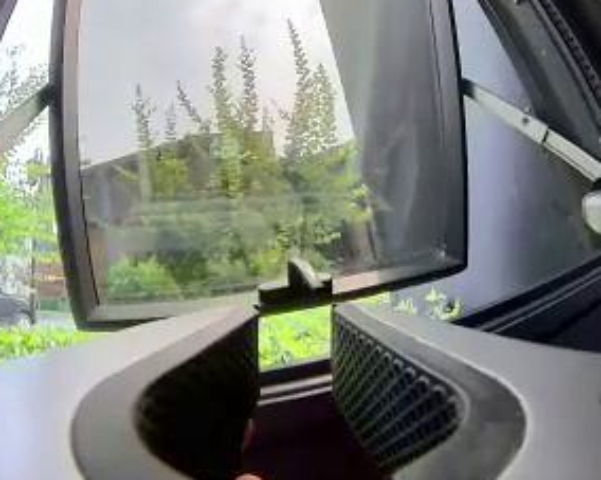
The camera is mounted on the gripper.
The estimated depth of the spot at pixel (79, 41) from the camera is 35.9 centimetres.
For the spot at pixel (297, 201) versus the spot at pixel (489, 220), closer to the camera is the spot at pixel (297, 201).
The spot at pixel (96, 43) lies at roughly 36.8 centimetres from the camera.
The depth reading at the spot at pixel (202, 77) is 42.8 centimetres.
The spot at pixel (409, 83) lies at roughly 52.2 centimetres from the camera.
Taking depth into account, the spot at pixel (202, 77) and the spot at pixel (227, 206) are 20.5 centimetres apart.
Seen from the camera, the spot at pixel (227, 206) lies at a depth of 49.7 centimetres.
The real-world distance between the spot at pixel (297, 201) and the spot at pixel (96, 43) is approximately 40.5 centimetres.
